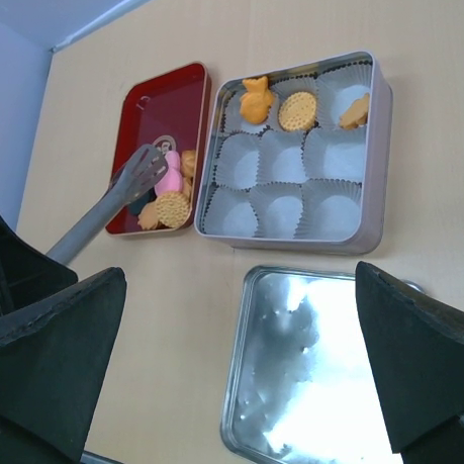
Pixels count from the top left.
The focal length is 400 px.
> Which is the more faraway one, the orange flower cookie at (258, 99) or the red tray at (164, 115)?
The red tray.
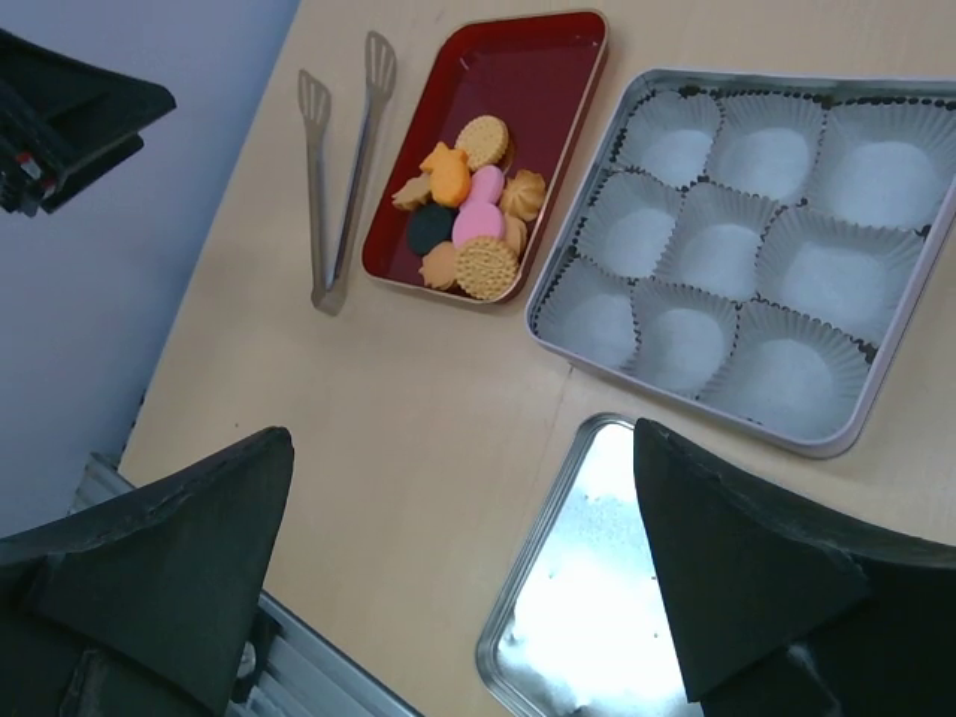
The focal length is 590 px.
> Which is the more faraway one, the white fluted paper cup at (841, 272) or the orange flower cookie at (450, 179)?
The orange flower cookie.
